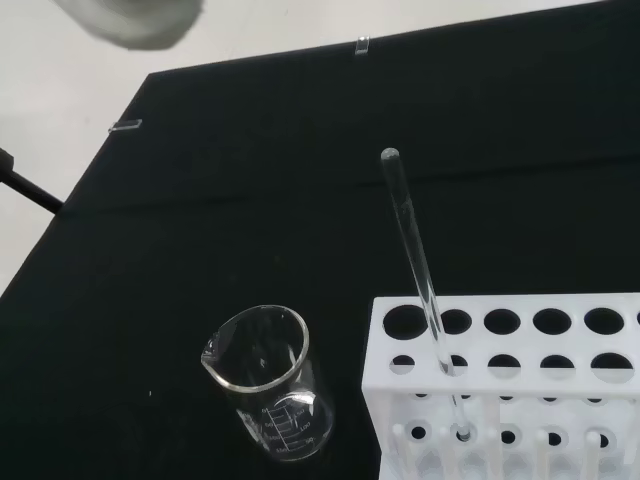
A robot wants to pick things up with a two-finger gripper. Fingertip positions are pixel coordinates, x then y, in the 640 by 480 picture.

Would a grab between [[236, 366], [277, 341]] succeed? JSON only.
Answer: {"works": false, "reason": "too_narrow"}

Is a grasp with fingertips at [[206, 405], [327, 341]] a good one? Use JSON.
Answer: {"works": true}

